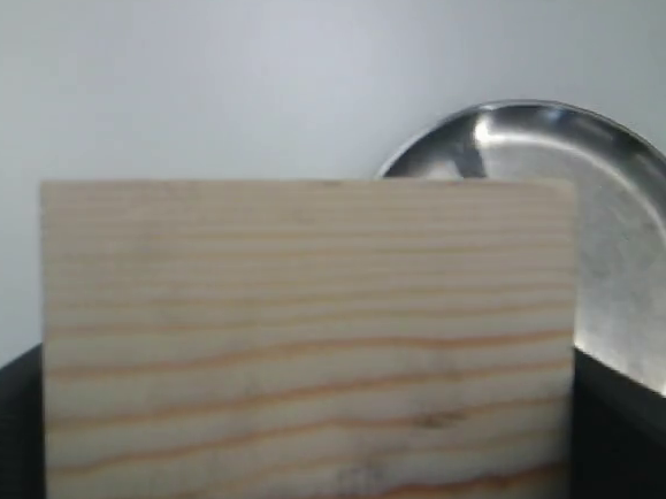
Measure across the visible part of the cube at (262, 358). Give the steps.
Actual size ≈ 7.7 cm
Opposite edges: (44, 358), (572, 358)
Apparent size = 572 − 44 = 528 px
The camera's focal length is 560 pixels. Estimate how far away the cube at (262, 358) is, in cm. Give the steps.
Distance from the camera = focal length × actual size ÷ apparent size = 560 × 7.7 ÷ 528 = 8.2 cm
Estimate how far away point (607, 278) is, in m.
0.380
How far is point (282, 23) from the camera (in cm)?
39.6
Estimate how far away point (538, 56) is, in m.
0.415
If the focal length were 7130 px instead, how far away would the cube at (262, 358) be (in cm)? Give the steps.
Distance from the camera = focal length × actual size ÷ apparent size = 7130 × 7.7 ÷ 528 = 104.0 cm
